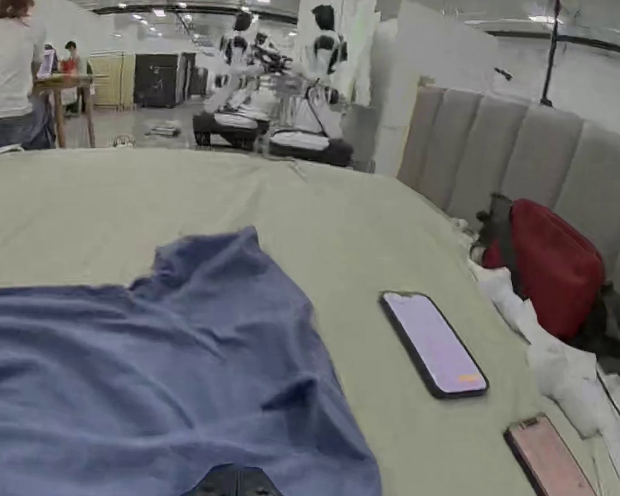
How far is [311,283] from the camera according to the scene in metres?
0.412

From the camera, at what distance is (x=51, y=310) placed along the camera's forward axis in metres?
0.249

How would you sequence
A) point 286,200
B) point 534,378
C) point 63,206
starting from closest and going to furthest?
1. point 534,378
2. point 63,206
3. point 286,200

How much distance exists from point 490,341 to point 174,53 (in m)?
7.668

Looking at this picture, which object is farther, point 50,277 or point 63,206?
point 63,206

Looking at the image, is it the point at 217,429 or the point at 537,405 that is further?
the point at 537,405

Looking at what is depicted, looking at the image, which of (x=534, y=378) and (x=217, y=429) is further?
(x=534, y=378)

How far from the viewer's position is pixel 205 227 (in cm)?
48.8

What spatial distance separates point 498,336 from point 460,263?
20.8 cm

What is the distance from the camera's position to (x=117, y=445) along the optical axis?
0.157 m

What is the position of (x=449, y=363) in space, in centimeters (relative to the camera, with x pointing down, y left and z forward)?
(11.2, -14.9, 32.6)

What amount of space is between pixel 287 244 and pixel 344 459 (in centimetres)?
34.0

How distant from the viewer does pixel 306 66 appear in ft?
8.613

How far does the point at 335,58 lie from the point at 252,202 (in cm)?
254.0

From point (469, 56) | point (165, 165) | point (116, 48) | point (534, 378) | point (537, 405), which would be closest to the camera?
point (537, 405)

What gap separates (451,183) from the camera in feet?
2.869

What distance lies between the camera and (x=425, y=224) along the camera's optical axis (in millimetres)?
750

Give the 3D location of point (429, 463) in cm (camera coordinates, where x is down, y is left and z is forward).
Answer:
(15.7, -10.0, 21.8)

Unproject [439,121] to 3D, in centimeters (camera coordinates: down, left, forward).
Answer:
(-37.4, -38.4, 93.3)

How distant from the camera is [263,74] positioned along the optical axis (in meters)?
3.342

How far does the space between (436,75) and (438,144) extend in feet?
7.685

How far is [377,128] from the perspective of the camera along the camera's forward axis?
3074 millimetres

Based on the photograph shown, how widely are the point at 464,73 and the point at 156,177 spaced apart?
10.049ft
